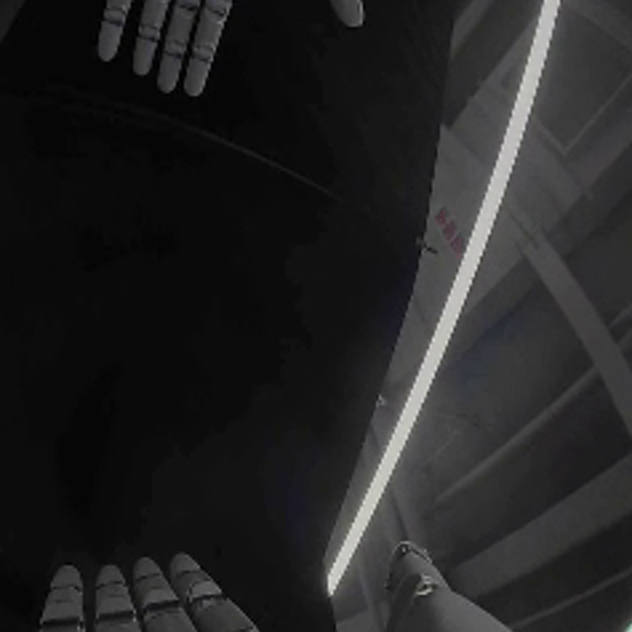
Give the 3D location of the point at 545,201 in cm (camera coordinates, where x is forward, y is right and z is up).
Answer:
(194.6, 134.9, 61.6)

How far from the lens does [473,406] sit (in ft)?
7.731

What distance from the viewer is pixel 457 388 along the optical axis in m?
2.478

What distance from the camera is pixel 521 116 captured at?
1533 mm

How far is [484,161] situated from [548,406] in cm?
141.0

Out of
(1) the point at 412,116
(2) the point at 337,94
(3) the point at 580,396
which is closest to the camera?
(2) the point at 337,94

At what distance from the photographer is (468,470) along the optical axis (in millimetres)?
2323

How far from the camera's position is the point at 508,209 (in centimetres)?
209.9

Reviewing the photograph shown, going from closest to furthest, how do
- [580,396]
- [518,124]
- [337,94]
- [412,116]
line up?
[337,94] < [412,116] < [518,124] < [580,396]

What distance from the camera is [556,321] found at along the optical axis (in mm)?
2046

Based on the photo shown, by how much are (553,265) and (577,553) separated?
1.519 metres

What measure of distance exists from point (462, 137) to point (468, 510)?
2197mm

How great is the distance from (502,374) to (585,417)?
1.951 ft

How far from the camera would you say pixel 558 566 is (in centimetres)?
192.7

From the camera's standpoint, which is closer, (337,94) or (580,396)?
(337,94)

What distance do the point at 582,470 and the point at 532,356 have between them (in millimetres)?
693

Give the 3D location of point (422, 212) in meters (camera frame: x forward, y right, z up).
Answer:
(1.231, 0.364, 0.296)

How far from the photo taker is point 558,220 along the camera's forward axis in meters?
1.900

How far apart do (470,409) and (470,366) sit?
9.36 inches

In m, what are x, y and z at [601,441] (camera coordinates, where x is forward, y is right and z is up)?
(1.849, 1.837, -0.496)

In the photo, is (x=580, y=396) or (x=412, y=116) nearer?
(x=412, y=116)

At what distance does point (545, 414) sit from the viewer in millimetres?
2034
